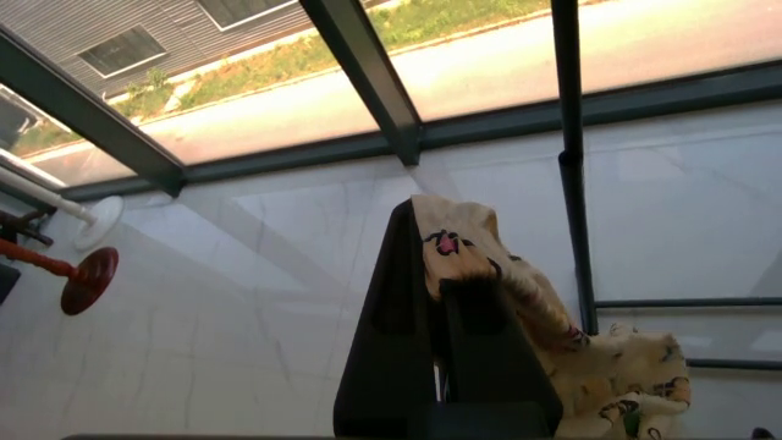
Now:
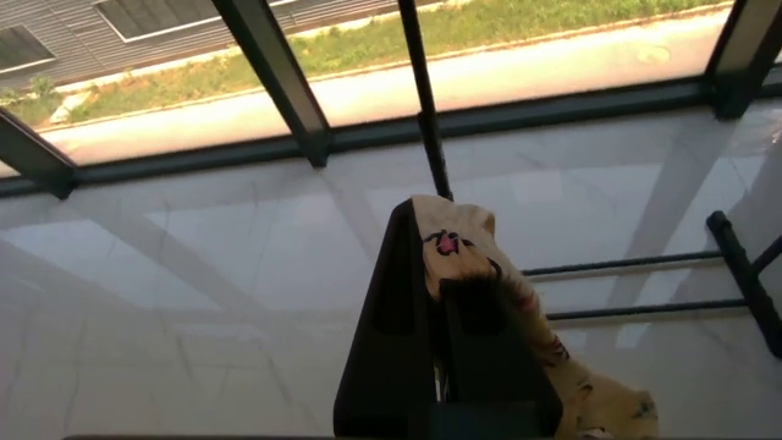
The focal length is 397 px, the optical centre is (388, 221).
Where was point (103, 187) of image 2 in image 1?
[211, 185]
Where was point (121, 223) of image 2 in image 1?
[227, 219]
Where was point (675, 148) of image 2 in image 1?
out of view
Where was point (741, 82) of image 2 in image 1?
out of view
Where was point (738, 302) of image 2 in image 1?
out of view
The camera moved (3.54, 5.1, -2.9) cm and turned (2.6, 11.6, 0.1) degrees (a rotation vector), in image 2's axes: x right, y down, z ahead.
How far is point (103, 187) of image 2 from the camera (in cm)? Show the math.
In image 1: (211, 185)
Lens distortion: small
With the camera's turn undone = (211, 185) rotated by (-2.6, -11.6, -0.1) degrees = (104, 200)
Parallax in y = 200 - 187 = 13 px
Pixels from centre = 200 - 221 = -21 px
Depth = (focal length * move down - pixels from centre * move ahead) / parallax = (397 * 5.1 - (-21) * (-2.9)) / 13 = (2024.7 - 60.9) / 13 = 1963.8 / 13 = 151.1 cm
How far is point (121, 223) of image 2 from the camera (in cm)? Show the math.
In image 1: (227, 219)
Lens distortion: small
With the camera's turn undone = (227, 219) rotated by (-2.6, -11.6, -0.1) degrees = (123, 238)
Parallax in y = 238 - 223 = 15 px
Pixels from centre = 238 - 221 = 17 px
Depth = (focal length * move down - pixels from centre * move ahead) / parallax = (397 * 5.1 - 17 * (-2.9)) / 15 = (2024.7 - (-49.3)) / 15 = 2074 / 15 = 138.3 cm
